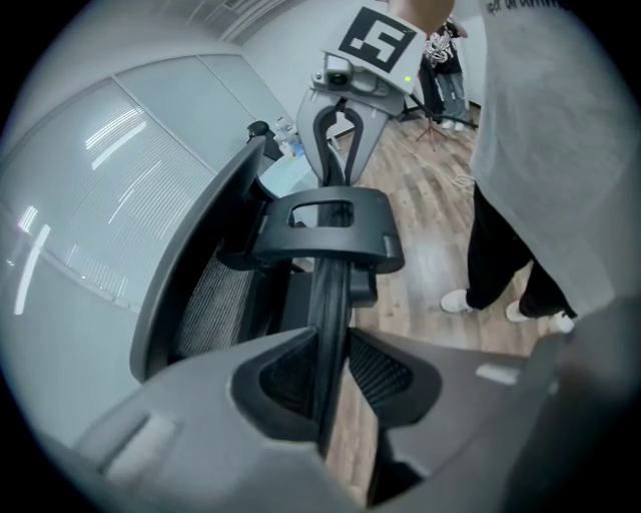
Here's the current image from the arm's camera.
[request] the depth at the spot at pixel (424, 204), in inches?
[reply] From where the picture was taken, the spot at pixel (424, 204) is about 45.6 inches away.
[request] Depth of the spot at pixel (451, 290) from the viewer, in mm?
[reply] The depth of the spot at pixel (451, 290) is 788 millimeters.
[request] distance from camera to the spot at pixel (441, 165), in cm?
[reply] The camera is separated from the spot at pixel (441, 165) by 122.9 centimeters.
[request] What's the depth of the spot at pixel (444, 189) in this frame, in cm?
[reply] Looking through the camera, the spot at pixel (444, 189) is about 110.7 centimeters away.
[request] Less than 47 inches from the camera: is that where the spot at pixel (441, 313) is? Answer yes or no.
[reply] Yes
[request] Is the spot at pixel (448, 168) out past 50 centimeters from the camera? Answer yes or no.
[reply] Yes
